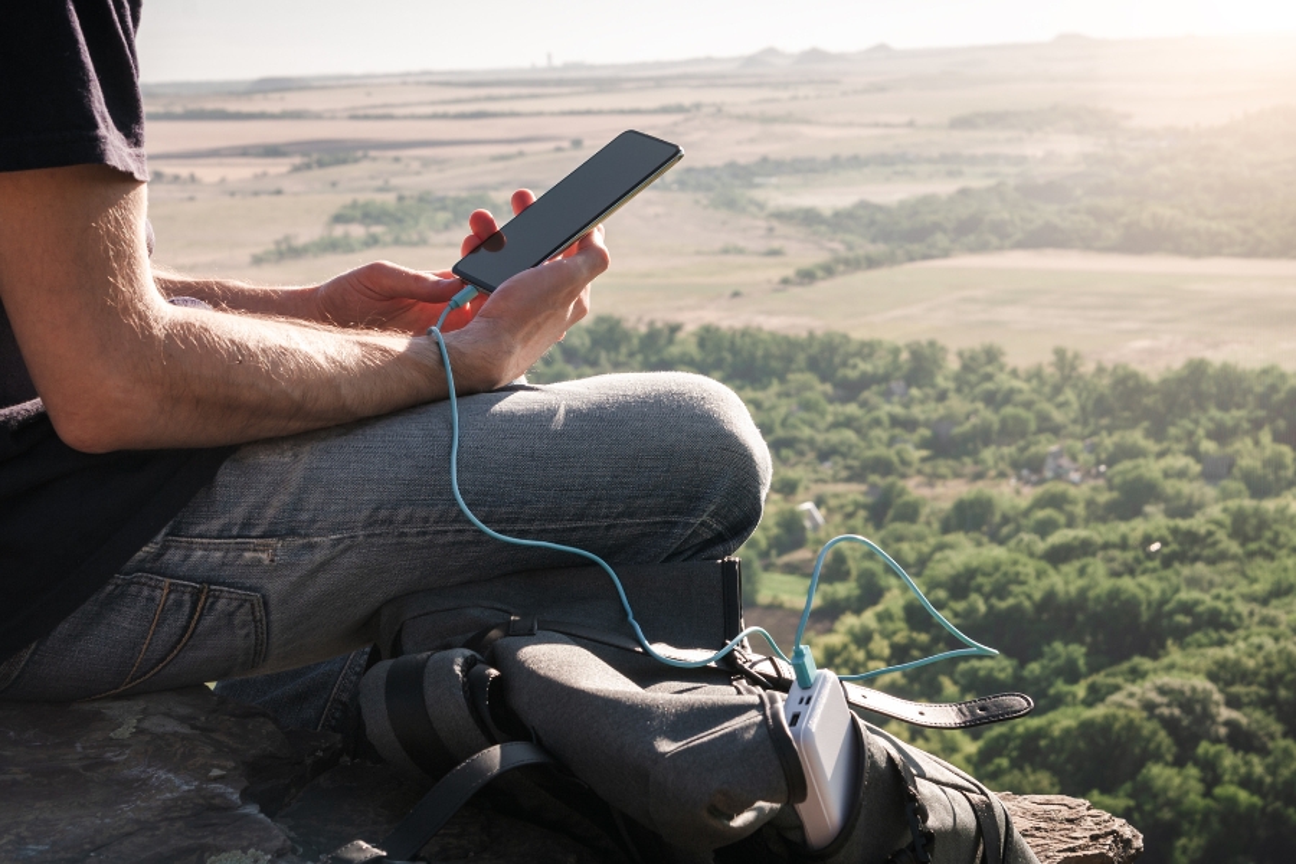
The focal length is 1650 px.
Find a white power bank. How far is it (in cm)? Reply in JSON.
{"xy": [824, 756], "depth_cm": 87.7}
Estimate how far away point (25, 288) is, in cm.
85.9
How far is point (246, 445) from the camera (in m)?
1.006
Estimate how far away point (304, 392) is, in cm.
98.1
